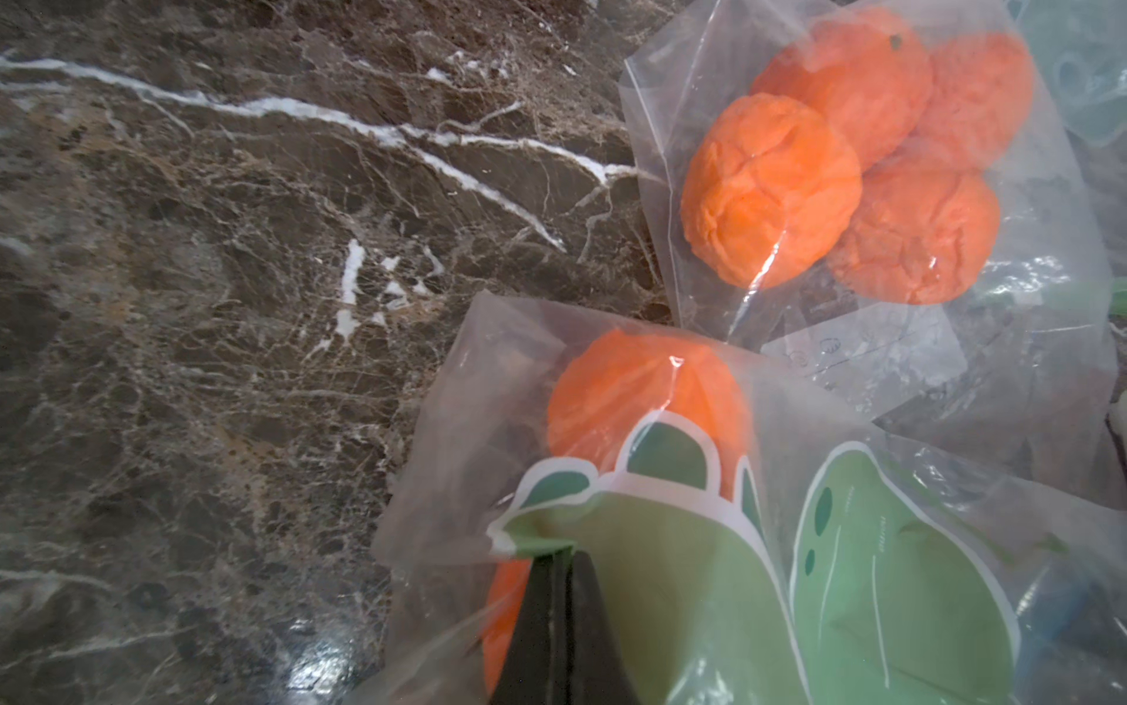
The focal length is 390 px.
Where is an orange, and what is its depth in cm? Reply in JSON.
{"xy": [772, 182], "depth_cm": 15.0}
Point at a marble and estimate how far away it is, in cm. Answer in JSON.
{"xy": [279, 174], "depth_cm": 16.3}
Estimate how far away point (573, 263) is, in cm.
18.6
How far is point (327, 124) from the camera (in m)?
0.172
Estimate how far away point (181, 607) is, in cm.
12.7
